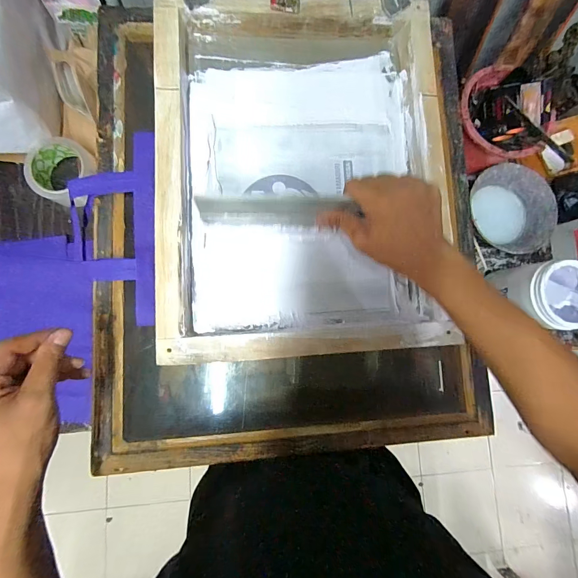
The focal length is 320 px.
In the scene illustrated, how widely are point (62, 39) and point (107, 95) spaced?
0.279 metres

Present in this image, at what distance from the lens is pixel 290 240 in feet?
1.383

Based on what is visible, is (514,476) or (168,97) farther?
(514,476)

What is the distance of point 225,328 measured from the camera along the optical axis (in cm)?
40.7

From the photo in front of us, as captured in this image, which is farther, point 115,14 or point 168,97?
point 115,14

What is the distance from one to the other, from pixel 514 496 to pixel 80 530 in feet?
5.590

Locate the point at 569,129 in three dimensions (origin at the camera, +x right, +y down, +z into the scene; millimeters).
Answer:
(553, -316, 627)

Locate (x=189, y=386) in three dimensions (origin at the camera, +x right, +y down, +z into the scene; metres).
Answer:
(-0.158, 0.153, 0.522)

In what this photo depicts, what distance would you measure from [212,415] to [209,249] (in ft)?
0.879

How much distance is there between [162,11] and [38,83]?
10.22 inches

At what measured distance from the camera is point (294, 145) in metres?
0.430

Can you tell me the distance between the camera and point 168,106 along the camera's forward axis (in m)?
0.377

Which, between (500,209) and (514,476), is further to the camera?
(514,476)

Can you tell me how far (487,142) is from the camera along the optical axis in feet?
1.612

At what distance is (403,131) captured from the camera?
0.443 metres

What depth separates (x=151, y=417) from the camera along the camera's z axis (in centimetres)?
51.9

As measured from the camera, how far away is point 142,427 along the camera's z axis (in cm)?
51.9

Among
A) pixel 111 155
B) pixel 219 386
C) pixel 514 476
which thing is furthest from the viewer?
pixel 514 476

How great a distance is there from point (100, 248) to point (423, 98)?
45.3cm

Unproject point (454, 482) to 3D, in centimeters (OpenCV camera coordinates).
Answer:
(65.5, 76.3, 133.1)

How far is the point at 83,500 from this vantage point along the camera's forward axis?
1206 mm

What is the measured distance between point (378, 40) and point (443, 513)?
61.89 inches

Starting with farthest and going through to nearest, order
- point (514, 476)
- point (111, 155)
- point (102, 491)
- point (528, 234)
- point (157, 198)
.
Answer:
point (514, 476), point (102, 491), point (528, 234), point (111, 155), point (157, 198)
